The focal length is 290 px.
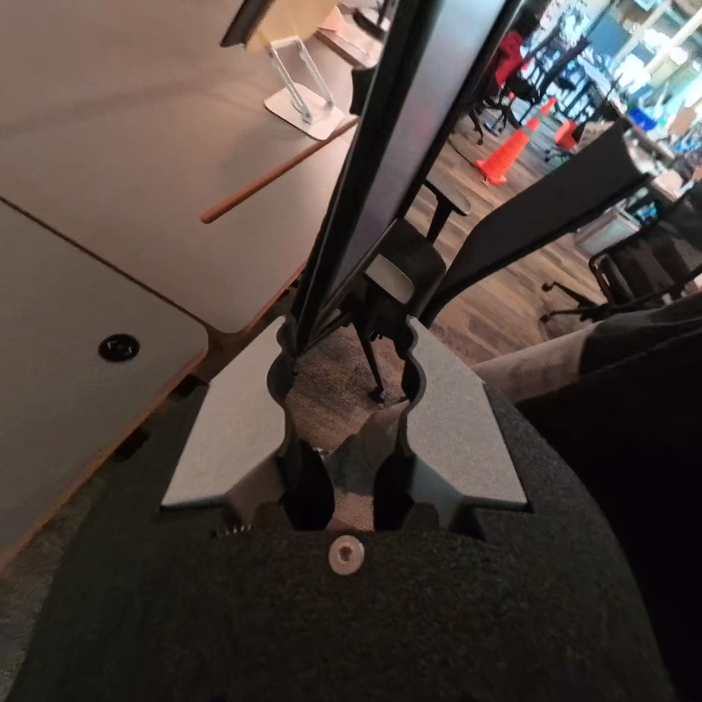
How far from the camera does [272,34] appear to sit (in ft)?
2.10

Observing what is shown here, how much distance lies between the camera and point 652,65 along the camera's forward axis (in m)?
3.96

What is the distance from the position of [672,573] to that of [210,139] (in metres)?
0.82

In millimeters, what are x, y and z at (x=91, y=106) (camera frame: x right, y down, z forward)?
(-449, -423, 511)

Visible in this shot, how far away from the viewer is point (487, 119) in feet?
13.07

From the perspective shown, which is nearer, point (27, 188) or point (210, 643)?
point (210, 643)

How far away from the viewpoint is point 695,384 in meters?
0.17

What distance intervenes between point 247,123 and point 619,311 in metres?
2.19

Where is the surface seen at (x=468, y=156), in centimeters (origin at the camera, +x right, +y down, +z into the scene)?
(123.7, -204.2, 308.9)

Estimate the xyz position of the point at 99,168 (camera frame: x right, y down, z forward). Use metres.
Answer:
(-0.392, -0.285, 0.459)

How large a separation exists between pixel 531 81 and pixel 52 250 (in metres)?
5.38

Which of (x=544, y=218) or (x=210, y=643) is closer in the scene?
(x=210, y=643)

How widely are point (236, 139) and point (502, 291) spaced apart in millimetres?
1956

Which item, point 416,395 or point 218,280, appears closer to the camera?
point 416,395

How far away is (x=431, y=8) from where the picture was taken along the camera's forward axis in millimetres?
94

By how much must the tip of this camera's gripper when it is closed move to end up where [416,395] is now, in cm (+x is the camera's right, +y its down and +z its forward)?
(2.2, 2.9, -5.4)

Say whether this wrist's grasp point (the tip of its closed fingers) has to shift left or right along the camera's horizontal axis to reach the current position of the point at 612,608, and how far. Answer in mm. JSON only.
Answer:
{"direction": "right", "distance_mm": 42}

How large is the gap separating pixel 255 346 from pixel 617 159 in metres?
0.76

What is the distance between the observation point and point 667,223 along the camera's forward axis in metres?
1.66

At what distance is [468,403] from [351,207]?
106 mm

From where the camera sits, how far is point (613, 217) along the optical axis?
2842mm

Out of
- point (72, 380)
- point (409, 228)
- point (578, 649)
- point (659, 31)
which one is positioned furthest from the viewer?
point (659, 31)

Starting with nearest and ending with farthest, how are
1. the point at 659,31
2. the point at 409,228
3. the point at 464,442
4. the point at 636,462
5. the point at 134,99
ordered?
the point at 464,442
the point at 636,462
the point at 134,99
the point at 409,228
the point at 659,31

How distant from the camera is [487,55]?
0.24 meters

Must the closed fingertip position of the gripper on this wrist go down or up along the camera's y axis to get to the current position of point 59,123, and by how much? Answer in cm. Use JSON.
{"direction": "up", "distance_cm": 34.8}

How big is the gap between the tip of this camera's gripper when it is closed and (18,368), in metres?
0.34

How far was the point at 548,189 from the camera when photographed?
69.4 centimetres
